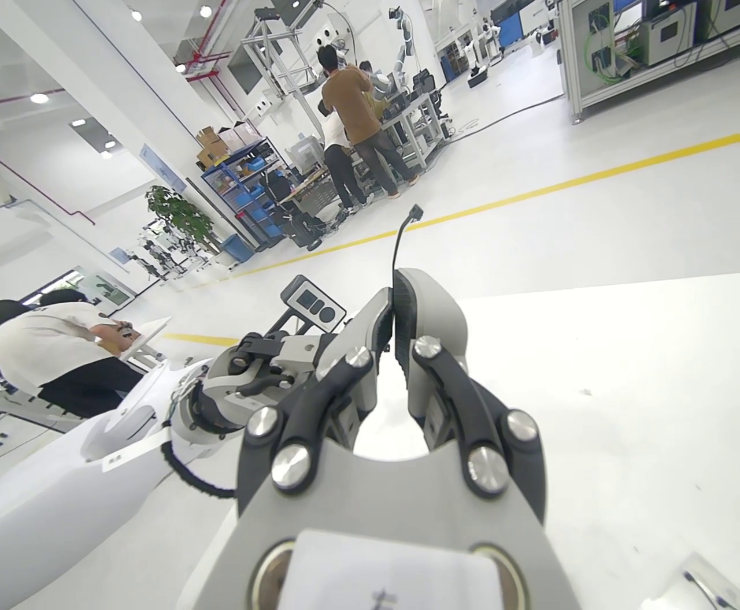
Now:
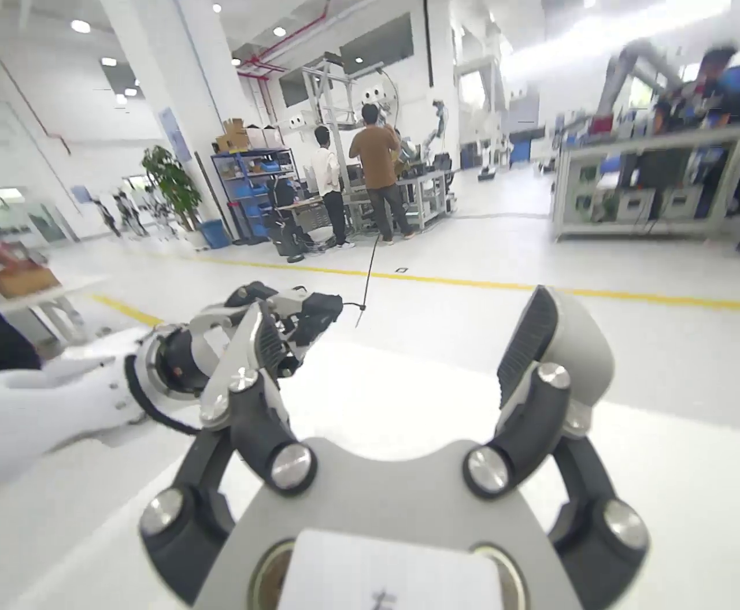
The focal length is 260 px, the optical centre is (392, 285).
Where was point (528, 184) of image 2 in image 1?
[529, 65]
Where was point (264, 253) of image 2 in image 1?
[285, 250]
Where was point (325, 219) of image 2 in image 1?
[327, 195]
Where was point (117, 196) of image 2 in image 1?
[146, 246]
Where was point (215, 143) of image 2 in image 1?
[199, 162]
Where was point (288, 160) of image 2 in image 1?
[269, 150]
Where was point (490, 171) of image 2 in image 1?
[481, 69]
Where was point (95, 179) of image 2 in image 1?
[123, 238]
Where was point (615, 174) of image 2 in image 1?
[636, 4]
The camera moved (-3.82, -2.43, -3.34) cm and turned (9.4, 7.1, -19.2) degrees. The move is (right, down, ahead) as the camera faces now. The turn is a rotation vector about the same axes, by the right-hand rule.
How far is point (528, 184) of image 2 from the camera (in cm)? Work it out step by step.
Match in image 1: (529, 65)
Lens distortion: small
With the camera's turn undone = (529, 65) rotated by (-9.4, -7.1, 19.2) degrees = (527, 181)
Disparity in y = 181 − 184 = -3 px, too small to triangulate
Estimated depth ≈ 538.2 cm
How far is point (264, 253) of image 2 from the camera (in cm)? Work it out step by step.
Match in image 1: (285, 250)
Lens distortion: small
With the camera's turn undone = (285, 250) rotated by (-9.4, -7.1, 19.2) degrees = (260, 251)
Disparity in x = 260 − 264 = -4 px, too small to triangulate
Estimated depth ≈ 414.7 cm
